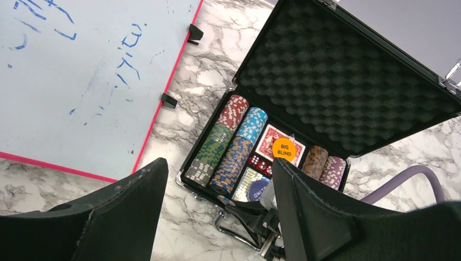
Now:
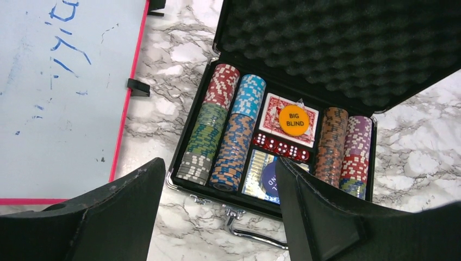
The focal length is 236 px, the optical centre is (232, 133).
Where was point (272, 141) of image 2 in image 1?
[263, 163]
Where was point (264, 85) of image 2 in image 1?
[266, 118]
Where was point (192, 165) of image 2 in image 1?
[198, 170]
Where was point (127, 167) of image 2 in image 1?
[147, 160]
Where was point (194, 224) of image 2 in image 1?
[189, 216]
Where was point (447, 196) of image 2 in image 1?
hidden
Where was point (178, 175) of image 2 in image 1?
[186, 175]
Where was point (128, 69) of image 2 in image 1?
[163, 86]
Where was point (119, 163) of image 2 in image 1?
[142, 157]
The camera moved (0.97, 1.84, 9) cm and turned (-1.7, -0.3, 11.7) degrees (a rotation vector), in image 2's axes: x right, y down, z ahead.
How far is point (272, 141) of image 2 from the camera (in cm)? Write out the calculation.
In image 1: (263, 163)
Lens distortion: small
Without the rotation = (263, 163) rotated by (1.7, 0.3, -11.7) degrees = (269, 149)
Disparity in y = 149 - 141 = 8 px, too small to triangulate
Depth ≈ 35.1 cm
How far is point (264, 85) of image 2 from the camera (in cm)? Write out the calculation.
In image 1: (266, 118)
Lens distortion: small
Without the rotation = (266, 118) rotated by (1.7, 0.3, -11.7) degrees = (263, 104)
Disparity in y = 104 - 85 = 19 px
Pixels from centre = 104 - 133 = -29 px
Depth = (focal length * move down - pixels from centre * move ahead) / disparity = (236 * 1.84 - (-29) * 9) / 19 = (434.24 - (-261)) / 19 = 695.24 / 19 = 36.6 cm
